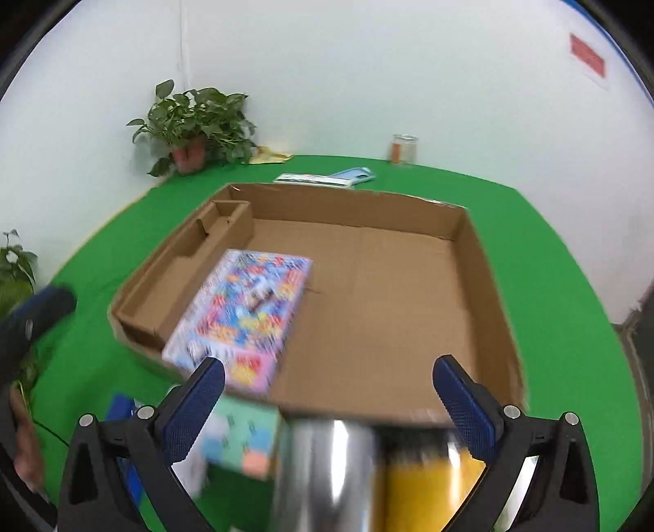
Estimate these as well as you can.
Estimate depth: the shallow open cardboard box at pixel [487, 278]. Give it in centimetres.
26.7

Estimate depth: the colourful picture box at pixel [249, 311]. Give it in centimetres.
26.8

Estimate depth: the potted plant at pixel [196, 127]. Give it in centimetres.
59.3

Estimate depth: pixel [468, 397]. Give it in centimetres.
7.3

Estimate depth: pixel [269, 338]. Give it in centimetres.
24.4

Estimate depth: pixel [294, 201]. Give it in centimetres.
41.6

How far is it from the colourful picture box at pixel [249, 311] over to the potted plant at pixel [196, 127] in centimetres?
69.6

